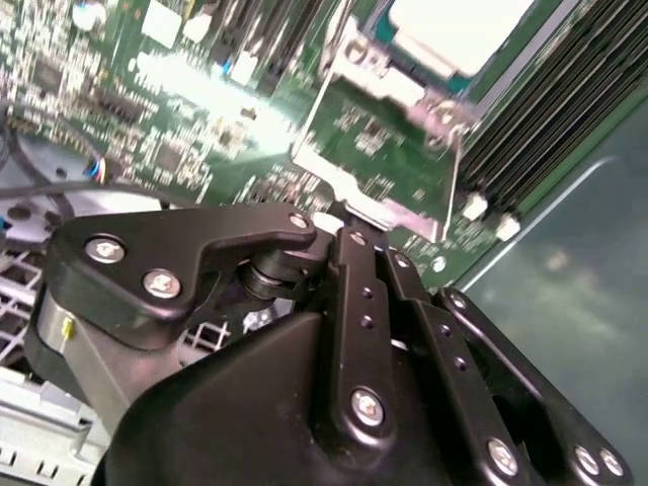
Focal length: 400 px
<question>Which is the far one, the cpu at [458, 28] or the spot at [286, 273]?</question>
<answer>Of the cpu at [458, 28] and the spot at [286, 273], the more distant from the viewpoint is the cpu at [458, 28].</answer>
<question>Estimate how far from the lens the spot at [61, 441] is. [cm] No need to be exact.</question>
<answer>The depth of the spot at [61, 441] is 18 cm.</answer>
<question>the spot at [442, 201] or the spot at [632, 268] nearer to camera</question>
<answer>Between the spot at [442, 201] and the spot at [632, 268], the one closer to the camera is the spot at [632, 268].</answer>
